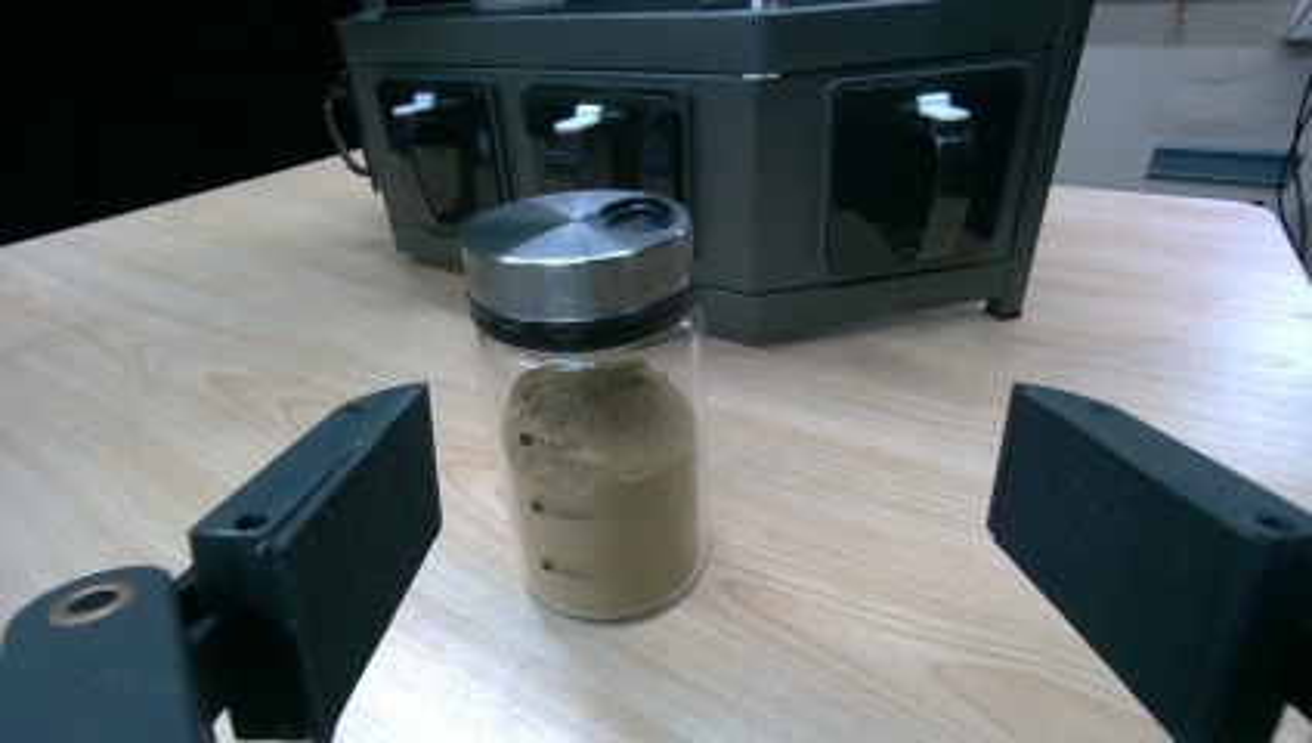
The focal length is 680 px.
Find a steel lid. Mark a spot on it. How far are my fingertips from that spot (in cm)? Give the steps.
Where the fingertips would meet: at (708, 411), depth ~ 11.2 cm
Steel lid: at (577, 255), depth ~ 14.9 cm
Forward = object depth - fingertip depth = 14.9 - 11.2 = 3.7 cm
Right of the fingertips ~ -2.6 cm
Down from the fingertips ~ -3.2 cm
Straight-line distance = sqrt(forward**2 + right**2 + down**2) = sqrt(3.7**2 + (-2.6)**2 + (-3.2)**2) = 5.5 cm
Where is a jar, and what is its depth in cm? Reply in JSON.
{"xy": [586, 314], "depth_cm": 15.2}
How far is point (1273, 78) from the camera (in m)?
1.195
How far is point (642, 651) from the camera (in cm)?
18.7
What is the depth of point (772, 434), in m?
0.273
